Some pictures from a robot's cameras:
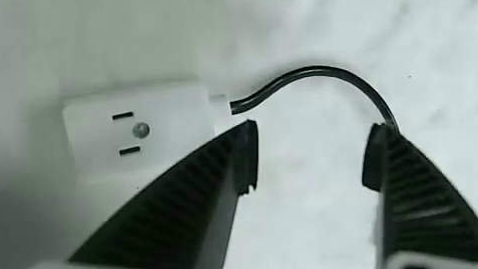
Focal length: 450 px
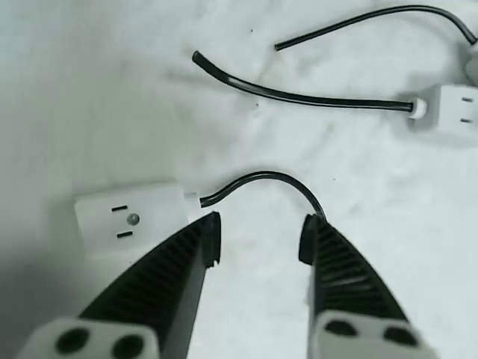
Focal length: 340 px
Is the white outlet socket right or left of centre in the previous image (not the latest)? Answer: Left.
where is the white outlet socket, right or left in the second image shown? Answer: Left.
